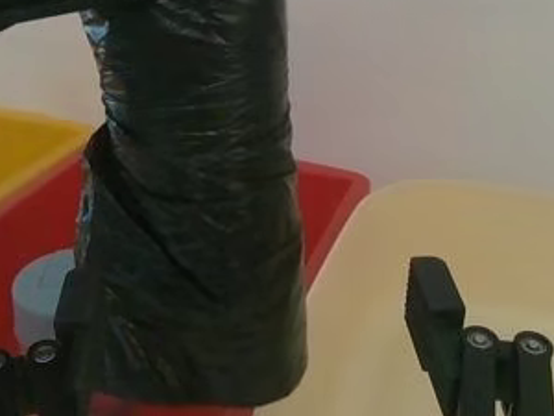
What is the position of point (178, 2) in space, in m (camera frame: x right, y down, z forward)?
(-0.021, -0.043, 0.147)

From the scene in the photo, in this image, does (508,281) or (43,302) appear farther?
(508,281)

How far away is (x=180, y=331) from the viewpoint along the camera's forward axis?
0.19 meters

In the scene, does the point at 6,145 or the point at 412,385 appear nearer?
the point at 412,385

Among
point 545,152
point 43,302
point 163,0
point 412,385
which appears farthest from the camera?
point 545,152

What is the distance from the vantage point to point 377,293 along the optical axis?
1.373 feet

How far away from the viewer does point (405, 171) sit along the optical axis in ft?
1.68

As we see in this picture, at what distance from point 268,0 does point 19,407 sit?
0.10 metres

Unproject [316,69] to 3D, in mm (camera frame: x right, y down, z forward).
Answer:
(27, -97, 501)

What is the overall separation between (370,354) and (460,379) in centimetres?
24.6

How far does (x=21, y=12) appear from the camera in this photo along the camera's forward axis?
13.3 cm

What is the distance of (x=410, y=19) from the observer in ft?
1.51

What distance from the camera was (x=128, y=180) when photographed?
0.17 meters

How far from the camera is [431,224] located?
0.42 metres

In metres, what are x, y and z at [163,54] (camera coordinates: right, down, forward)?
(-0.025, -0.033, 0.153)

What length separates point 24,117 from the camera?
511 millimetres

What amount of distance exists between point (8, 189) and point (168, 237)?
0.874ft

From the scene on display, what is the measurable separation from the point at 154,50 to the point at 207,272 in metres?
0.06

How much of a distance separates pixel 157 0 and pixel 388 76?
354mm

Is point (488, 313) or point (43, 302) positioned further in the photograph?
point (488, 313)

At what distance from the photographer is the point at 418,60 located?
471 mm

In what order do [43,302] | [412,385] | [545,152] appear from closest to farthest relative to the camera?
[43,302] → [412,385] → [545,152]

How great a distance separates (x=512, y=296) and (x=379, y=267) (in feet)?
0.26
